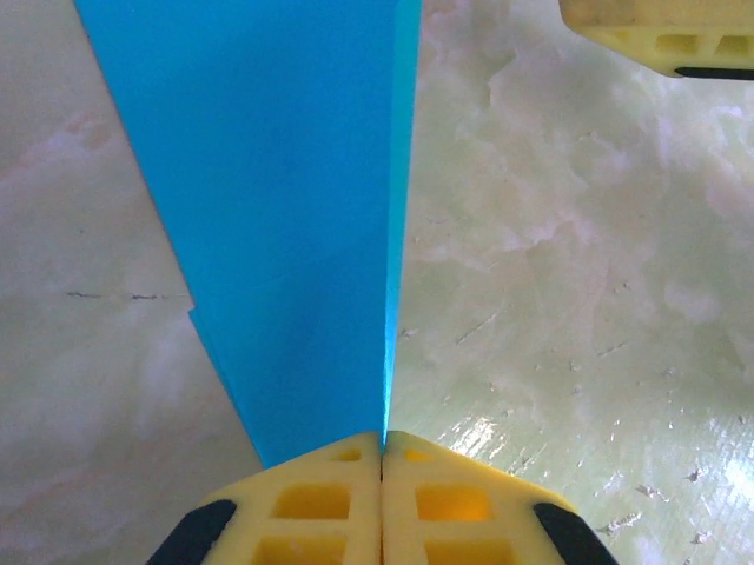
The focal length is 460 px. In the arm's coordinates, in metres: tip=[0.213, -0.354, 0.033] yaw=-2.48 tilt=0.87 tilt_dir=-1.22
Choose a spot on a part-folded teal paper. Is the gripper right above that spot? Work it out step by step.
Part-folded teal paper: pixel (265, 111)
Spot straight below the gripper: (357, 426)
Offset right in the picture ≈ -0.029 m
Offset up in the picture ≈ 0.080 m
Picture right, in the arm's axes = (cos(yaw), sin(yaw)) = (cos(-2.48), sin(-2.48)) = (-0.789, -0.614)
Picture up, in the arm's axes = (-sin(yaw), cos(yaw)) = (0.614, -0.789)
Move = offset right × picture right + offset up × picture up = -0.029 × (-0.789, -0.614) + 0.080 × (0.614, -0.789) = (0.072, -0.045) m
Goal = tip + move = (0.213, -0.354) + (0.072, -0.045) = (0.285, -0.399) m
Length of the move = √(0.072² + (-0.045)²) = 0.085 m
Lined up (within 0.02 m)? 0.085 ≥ 0.02, so no
